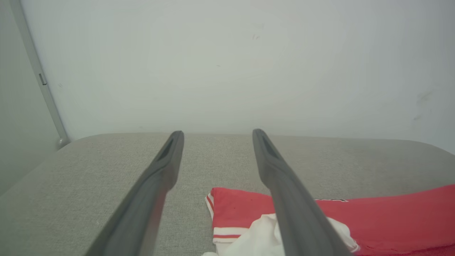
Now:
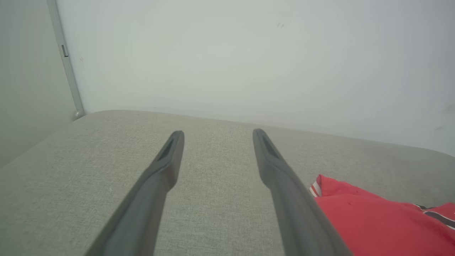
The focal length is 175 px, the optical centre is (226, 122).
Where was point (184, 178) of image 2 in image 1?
[171, 202]
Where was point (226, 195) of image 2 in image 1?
[214, 214]
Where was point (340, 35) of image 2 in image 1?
[312, 41]
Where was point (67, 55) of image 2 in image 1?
[46, 83]
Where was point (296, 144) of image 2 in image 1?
[281, 152]
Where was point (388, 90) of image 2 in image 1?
[364, 88]
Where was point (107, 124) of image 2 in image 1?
[90, 152]
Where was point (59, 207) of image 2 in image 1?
[47, 247]
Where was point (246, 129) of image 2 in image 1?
[232, 141]
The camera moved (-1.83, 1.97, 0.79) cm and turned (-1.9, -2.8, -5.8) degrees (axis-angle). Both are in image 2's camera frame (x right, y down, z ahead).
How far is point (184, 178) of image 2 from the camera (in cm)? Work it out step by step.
In image 1: (171, 202)
Lens distortion: small
Corrected for the turn = (171, 202) rotated by (1.9, 2.8, 5.8) degrees = (174, 189)
Disparity in y = 189 - 178 = 11 px
Pixels from centre = 189 - 122 = 67 px
Depth = (focal length * move down - pixels from centre * move ahead) / disparity = (175 * 1.97 - 67 * 0.79) / 11 = (344.75 - 52.93) / 11 = 291.82 / 11 = 26.5 cm
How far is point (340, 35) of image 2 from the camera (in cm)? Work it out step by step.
In image 1: (312, 41)
Lens distortion: small
Corrected for the turn = (312, 41) rotated by (1.9, 2.8, 5.8) degrees = (333, 42)
Disparity in x = 333 - 340 = -7 px, too small to triangulate
Depth by eye ~ 50.9 cm
